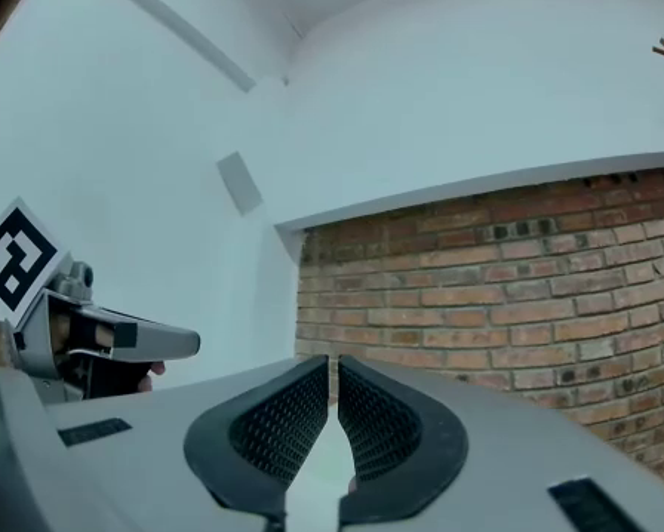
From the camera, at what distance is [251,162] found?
764mm

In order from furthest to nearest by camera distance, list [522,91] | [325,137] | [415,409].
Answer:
[325,137], [522,91], [415,409]

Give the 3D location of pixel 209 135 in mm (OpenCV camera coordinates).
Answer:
(-497, -510, 745)

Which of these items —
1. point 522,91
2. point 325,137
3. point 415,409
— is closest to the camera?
point 415,409

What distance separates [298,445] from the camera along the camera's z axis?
8.8cm

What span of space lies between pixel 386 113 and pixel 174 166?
76.8 centimetres

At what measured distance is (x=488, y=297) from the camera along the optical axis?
1.769 feet

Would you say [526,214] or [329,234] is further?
[329,234]

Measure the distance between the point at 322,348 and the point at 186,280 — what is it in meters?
0.514

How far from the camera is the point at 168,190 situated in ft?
2.068

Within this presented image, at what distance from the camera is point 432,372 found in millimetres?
576

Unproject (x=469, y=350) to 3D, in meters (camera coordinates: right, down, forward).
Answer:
(0.367, 0.237, 0.537)

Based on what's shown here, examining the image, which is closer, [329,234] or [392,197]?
[392,197]

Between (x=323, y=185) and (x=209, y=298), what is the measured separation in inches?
21.78

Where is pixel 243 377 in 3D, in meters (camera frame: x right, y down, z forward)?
(-0.282, 0.361, 0.669)

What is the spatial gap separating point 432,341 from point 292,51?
1814 millimetres

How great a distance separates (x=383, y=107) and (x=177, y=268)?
2.948 ft

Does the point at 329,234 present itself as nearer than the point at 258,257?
No

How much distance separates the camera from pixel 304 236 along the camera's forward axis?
3.082ft

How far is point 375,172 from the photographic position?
63.5 cm

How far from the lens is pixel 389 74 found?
69.2 cm

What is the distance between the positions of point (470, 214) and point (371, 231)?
33.5 cm

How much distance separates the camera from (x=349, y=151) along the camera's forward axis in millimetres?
708
